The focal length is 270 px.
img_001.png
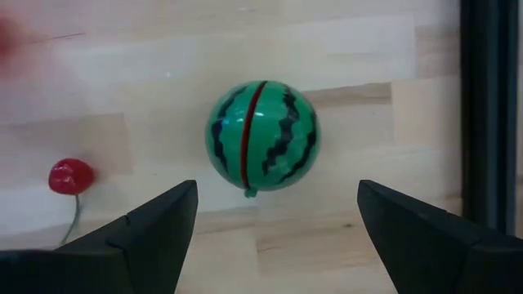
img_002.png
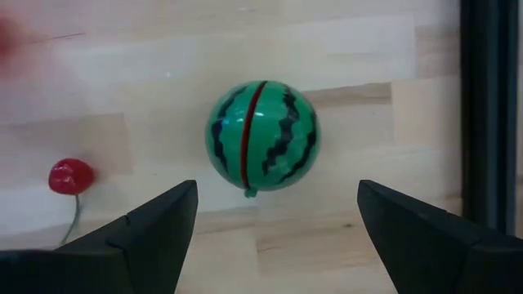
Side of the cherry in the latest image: left.
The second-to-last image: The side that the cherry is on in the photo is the left.
